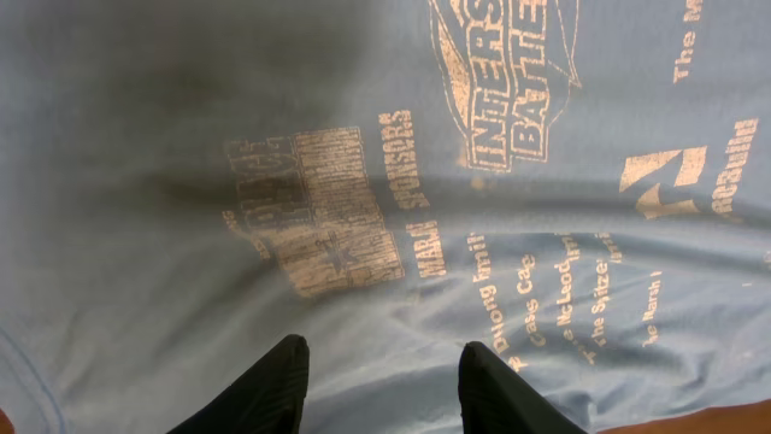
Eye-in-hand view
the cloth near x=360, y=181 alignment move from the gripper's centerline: left by 10 millimeters and up by 15 millimeters
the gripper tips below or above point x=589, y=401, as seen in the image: above
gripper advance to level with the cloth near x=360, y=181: 80 millimeters
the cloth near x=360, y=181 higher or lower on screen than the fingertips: higher
